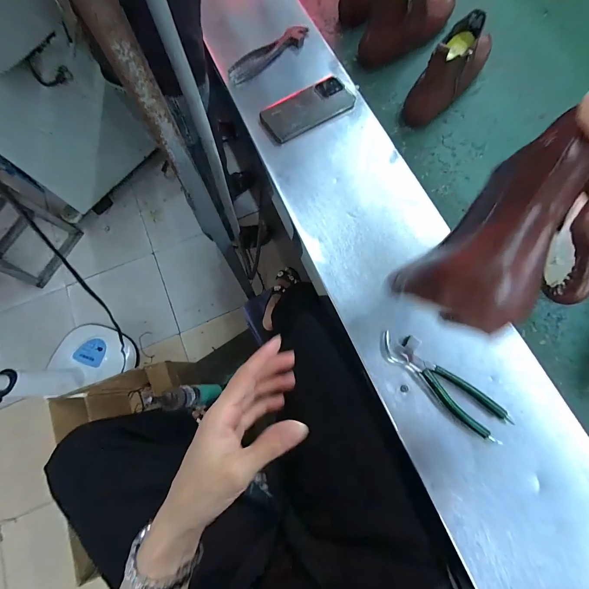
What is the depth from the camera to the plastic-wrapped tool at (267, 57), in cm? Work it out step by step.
Opposite edges: (228, 79), (308, 28)
True span across the line of sight ≈ 18.9 cm
Span in pixels = √((308 − 228)² + (79 − 28)²) = 95 px
Focal length ≈ 290 px
Depth = focal length × true span / span in pixels = 290 × 18.9 / 95 = 57.7 cm
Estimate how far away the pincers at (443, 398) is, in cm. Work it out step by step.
Opposite edges: (381, 346), (501, 442)
True span across the line of sight ≈ 21.5 cm
Span in pixels = √((501 − 381)² + (442 − 346)²) = 154 px
Depth = focal length × true span / span in pixels = 290 × 21.5 / 154 = 40.5 cm
